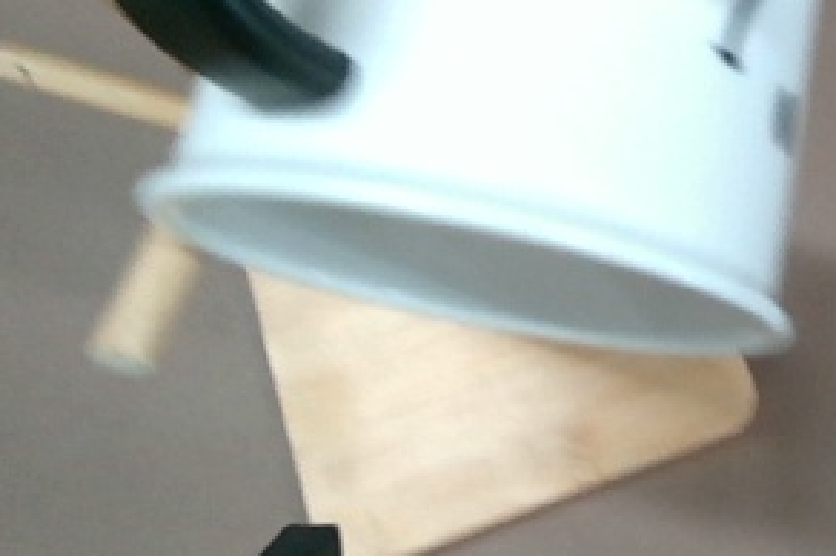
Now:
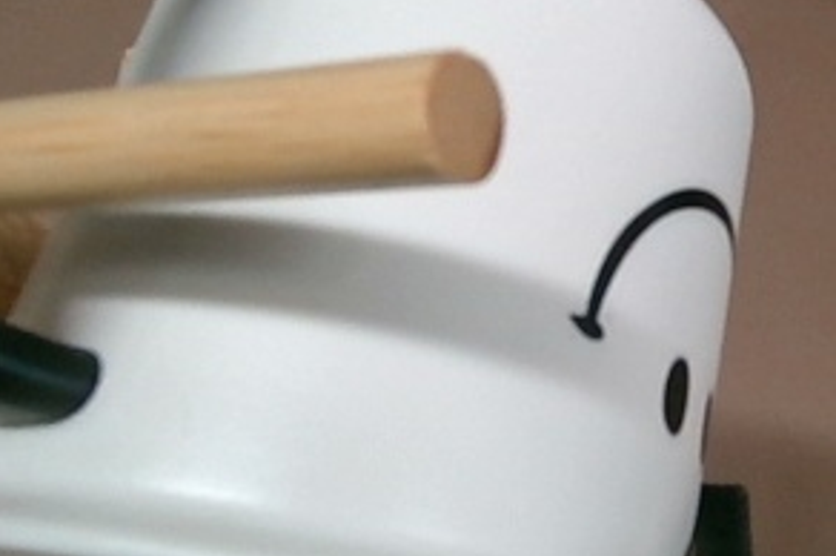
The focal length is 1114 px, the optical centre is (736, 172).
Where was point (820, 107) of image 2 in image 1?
out of view
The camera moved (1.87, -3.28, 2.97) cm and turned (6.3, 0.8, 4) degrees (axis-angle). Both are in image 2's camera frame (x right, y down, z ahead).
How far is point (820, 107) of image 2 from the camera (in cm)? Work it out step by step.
Same point in image 1: out of view, so can't triangulate
Depth ≈ 45.3 cm
